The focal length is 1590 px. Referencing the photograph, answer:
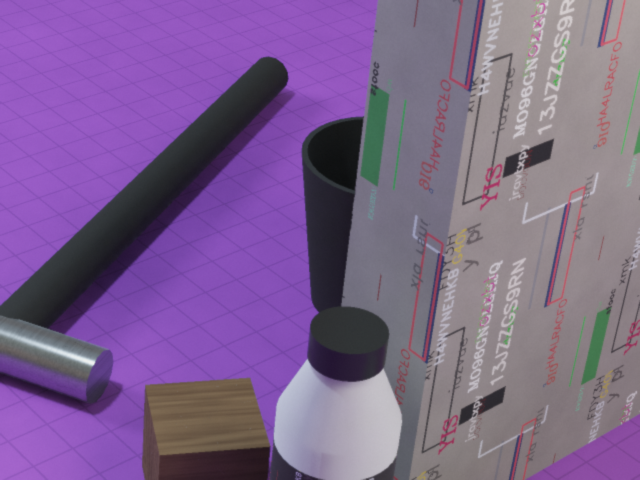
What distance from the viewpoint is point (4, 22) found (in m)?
1.08

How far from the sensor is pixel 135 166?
3.082ft

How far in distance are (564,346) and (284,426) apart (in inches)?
6.06

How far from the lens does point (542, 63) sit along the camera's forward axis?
1.923ft

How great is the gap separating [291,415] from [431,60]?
144mm

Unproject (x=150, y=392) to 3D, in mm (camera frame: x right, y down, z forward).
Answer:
(-74, 66, 691)

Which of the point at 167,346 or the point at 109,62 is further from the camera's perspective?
the point at 109,62

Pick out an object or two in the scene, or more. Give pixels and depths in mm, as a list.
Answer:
- cube (204,431): 672 mm

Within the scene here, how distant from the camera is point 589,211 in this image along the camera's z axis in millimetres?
659

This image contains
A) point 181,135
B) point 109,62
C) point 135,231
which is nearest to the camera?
point 135,231

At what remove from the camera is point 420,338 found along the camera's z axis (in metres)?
0.63

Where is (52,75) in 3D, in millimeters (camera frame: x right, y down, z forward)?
(-172, -106, 1025)

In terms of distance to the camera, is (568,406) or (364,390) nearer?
(364,390)

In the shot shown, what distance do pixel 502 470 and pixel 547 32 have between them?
226 mm

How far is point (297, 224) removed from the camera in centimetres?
90.2

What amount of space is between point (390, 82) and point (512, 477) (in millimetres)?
220

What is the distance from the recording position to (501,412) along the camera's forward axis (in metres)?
0.69

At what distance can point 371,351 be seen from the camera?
1.925 feet
